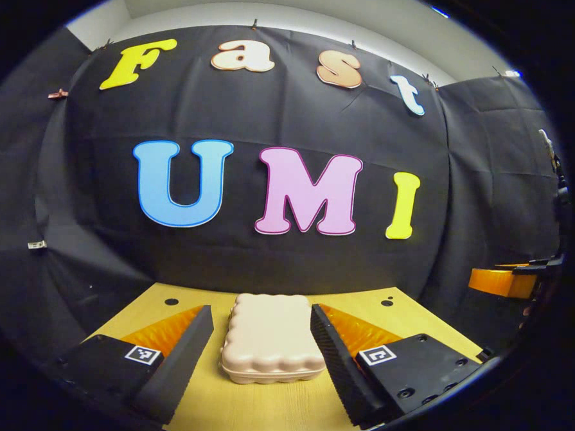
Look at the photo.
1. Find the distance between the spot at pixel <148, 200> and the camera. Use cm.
57.9 centimeters, roughly.
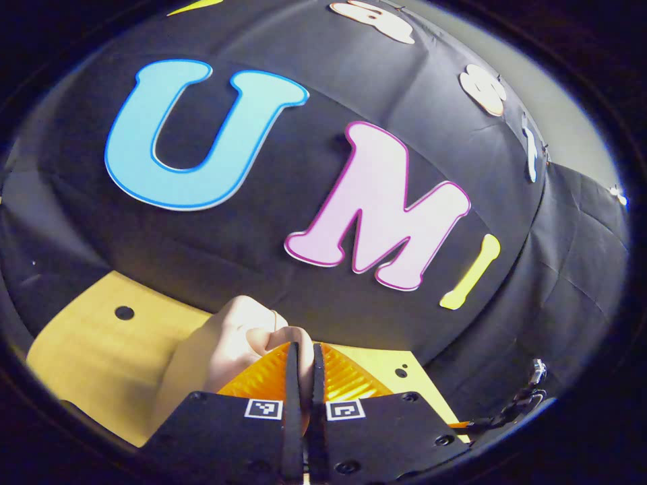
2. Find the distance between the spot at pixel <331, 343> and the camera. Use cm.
61.2 centimeters, roughly.
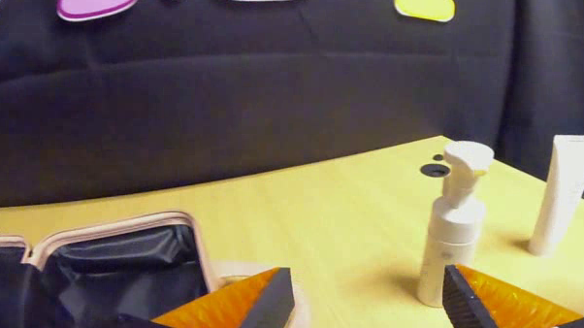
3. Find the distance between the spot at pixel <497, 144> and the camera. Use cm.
74.7 centimeters, roughly.
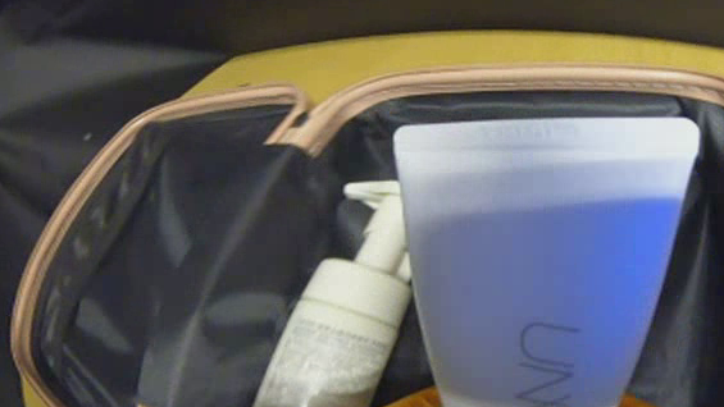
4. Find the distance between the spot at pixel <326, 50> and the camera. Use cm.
48.9 centimeters, roughly.
